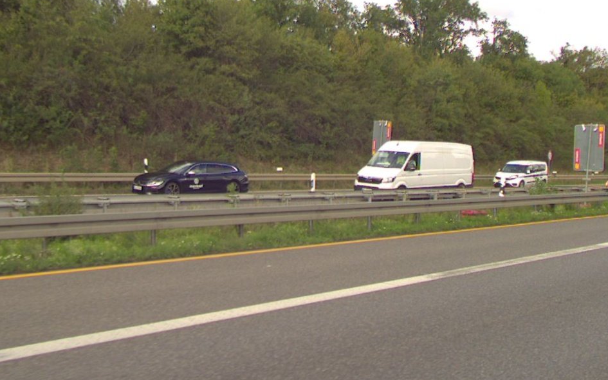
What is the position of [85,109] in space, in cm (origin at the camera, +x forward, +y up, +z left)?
(2769, 345, 979)

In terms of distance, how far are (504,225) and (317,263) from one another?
9.12m

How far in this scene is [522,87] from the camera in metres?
60.4

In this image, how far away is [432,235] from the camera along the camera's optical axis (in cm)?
1459

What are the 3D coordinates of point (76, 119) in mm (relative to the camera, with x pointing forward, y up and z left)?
(27680, 3026, 10188)

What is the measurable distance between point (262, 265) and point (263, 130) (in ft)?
81.7

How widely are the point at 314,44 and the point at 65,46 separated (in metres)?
19.5

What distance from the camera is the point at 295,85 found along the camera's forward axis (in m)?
38.6

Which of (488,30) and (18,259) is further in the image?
(488,30)

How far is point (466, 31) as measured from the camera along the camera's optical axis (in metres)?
77.3

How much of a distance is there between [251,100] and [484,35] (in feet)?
174

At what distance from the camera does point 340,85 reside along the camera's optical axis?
44.0 meters

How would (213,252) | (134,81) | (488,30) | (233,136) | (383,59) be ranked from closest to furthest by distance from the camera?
(213,252) → (134,81) → (233,136) → (383,59) → (488,30)

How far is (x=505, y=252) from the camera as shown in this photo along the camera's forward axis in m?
11.7

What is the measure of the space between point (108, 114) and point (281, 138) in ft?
33.9

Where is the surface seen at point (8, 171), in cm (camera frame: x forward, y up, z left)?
(2175, 62, 1049)

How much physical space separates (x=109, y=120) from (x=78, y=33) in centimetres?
393

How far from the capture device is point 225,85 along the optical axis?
34431 millimetres

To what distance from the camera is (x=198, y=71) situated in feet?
113

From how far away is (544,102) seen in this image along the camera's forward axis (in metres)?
64.6

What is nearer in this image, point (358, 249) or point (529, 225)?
point (358, 249)

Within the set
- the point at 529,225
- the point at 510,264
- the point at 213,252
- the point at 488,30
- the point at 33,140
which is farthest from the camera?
the point at 488,30

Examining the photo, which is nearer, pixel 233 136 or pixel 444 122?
pixel 233 136
